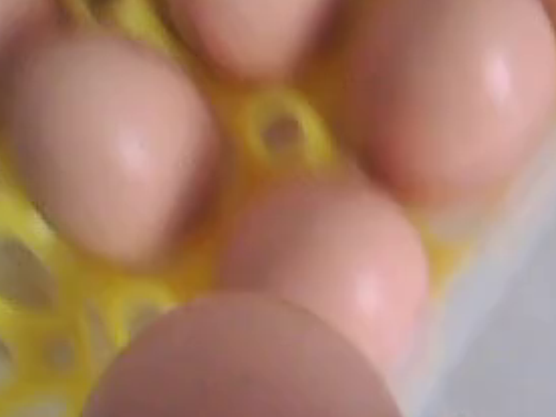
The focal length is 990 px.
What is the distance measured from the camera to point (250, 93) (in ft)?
0.668

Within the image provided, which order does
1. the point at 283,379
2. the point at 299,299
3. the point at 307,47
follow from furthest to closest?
the point at 307,47 > the point at 299,299 > the point at 283,379

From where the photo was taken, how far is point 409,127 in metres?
0.183

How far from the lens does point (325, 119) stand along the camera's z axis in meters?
0.200

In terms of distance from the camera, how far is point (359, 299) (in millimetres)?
174

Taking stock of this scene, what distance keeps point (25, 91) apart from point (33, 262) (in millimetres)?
43

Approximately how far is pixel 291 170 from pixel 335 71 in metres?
0.023

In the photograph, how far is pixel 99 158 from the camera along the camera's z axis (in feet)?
0.599

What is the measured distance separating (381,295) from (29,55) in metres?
0.078

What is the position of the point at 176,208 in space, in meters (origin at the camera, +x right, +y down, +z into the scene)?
(-0.020, 0.000, 0.194)

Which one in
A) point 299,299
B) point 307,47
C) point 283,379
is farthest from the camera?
point 307,47

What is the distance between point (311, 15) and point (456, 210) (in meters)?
0.048

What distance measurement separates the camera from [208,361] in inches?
4.26

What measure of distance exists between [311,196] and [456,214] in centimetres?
3.6

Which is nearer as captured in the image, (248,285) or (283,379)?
(283,379)

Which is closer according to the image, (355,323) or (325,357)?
(325,357)

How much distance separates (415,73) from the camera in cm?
17.7

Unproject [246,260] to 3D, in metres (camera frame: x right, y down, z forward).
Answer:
(-0.006, 0.010, 0.180)

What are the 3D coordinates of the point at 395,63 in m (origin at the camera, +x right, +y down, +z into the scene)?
(0.021, -0.026, 0.179)

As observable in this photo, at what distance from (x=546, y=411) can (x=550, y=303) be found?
2.5 centimetres

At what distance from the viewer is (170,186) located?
0.191 m

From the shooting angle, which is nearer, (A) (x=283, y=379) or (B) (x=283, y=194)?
(A) (x=283, y=379)

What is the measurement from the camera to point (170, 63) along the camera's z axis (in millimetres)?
190
